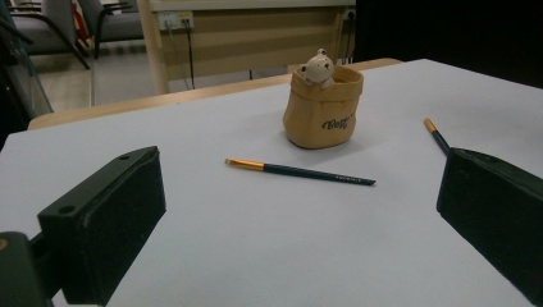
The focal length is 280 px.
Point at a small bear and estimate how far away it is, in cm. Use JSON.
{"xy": [318, 68], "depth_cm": 26.2}
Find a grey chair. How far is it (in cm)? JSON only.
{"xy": [110, 21], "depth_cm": 316.4}
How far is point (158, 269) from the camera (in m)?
0.188
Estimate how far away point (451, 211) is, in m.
0.089
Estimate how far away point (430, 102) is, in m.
0.446
